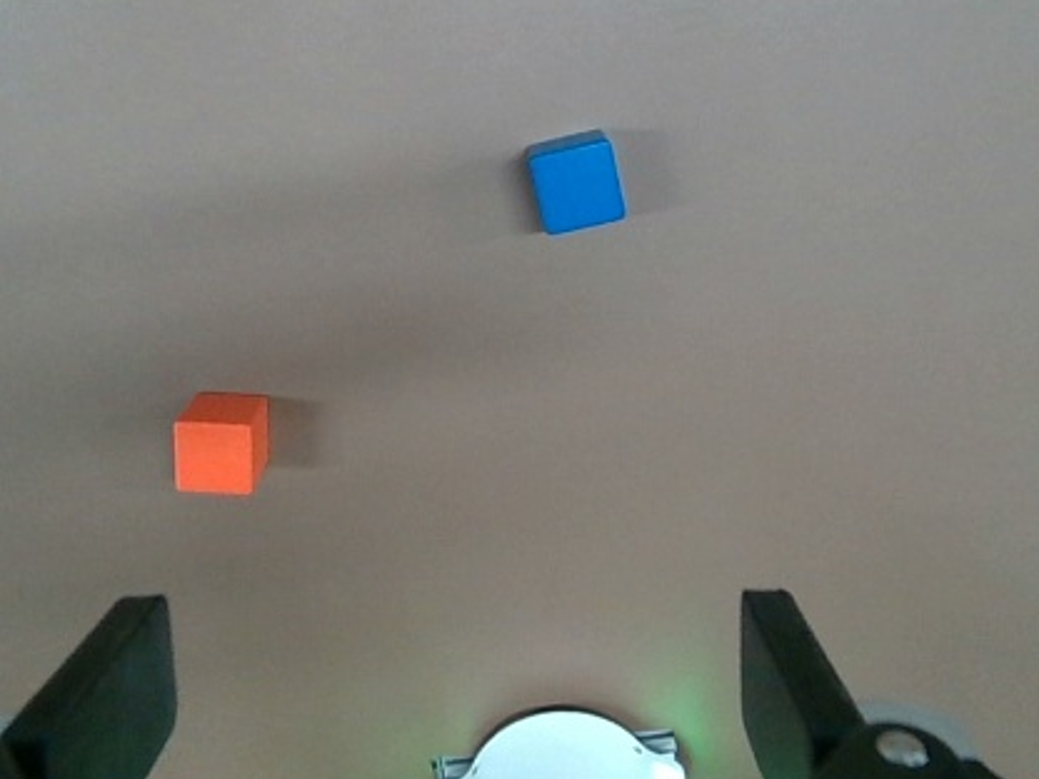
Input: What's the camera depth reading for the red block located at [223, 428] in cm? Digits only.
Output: 61.6
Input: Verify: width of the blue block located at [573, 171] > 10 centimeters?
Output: No.
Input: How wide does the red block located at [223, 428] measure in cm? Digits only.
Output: 5.8
